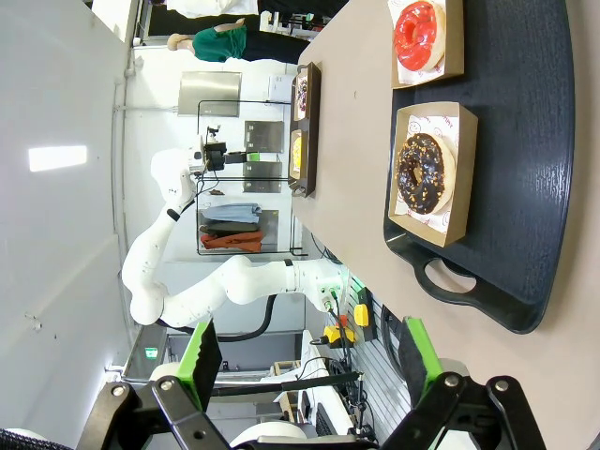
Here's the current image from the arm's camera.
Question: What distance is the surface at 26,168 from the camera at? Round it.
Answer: 199 centimeters or so.

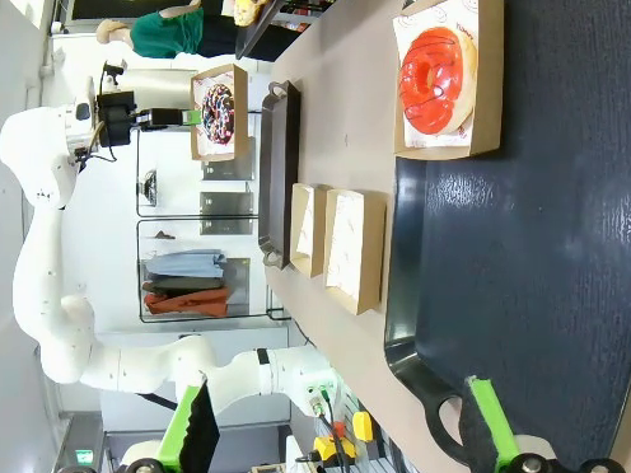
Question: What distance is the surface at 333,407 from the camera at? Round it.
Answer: 106 centimeters or so.

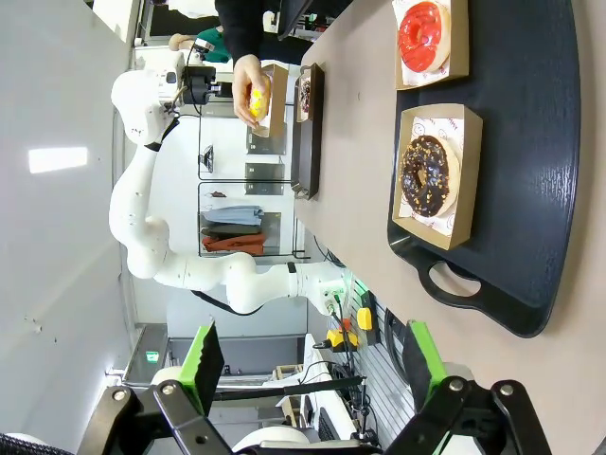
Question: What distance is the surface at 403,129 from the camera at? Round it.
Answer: 41 centimeters or so.

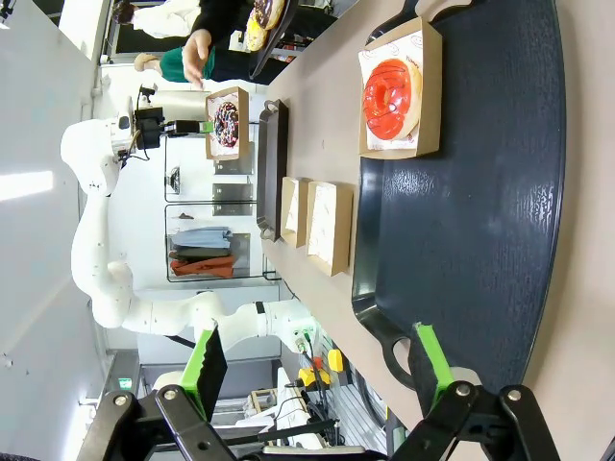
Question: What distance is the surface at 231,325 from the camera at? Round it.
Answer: 106 centimeters or so.

